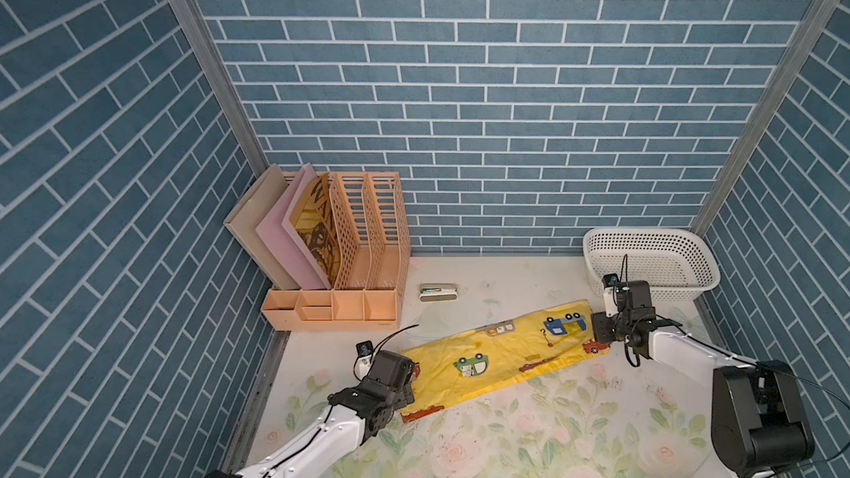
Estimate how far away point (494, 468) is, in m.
0.838
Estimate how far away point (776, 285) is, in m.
0.897
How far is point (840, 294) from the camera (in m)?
0.734
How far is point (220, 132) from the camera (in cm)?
87.9
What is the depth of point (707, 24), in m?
0.793
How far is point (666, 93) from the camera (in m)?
0.897
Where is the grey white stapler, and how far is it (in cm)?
(427, 292), 111.2 cm
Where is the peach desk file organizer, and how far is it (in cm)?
(373, 216), 110.4 cm
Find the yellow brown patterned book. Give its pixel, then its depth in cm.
(317, 219), 101.8 cm
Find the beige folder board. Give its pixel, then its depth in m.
(246, 218), 0.902 m
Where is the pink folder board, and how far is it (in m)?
(272, 230), 0.905 m
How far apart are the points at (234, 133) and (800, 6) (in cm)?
120.9
